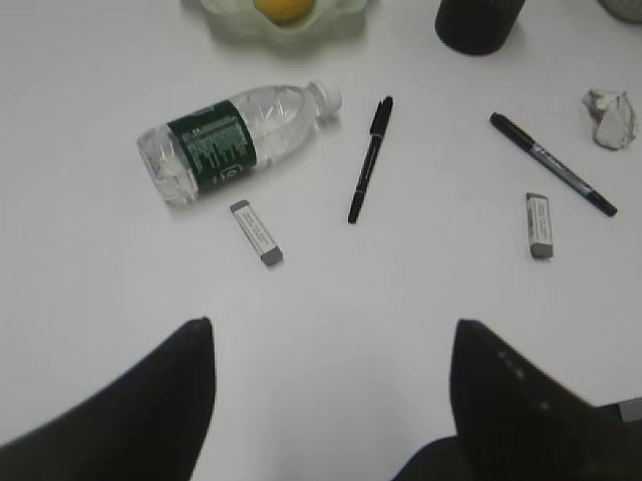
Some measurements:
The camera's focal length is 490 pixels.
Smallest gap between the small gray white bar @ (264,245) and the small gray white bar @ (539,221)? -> 20.6 centimeters
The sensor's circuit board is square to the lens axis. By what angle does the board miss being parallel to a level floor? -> 26°
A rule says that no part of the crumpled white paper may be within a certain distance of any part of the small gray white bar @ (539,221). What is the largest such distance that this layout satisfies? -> 9.6 centimeters
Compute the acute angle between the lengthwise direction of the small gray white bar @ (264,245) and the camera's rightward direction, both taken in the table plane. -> 57°
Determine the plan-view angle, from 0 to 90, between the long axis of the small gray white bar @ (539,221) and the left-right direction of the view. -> 83°
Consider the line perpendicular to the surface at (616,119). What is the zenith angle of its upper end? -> 23°
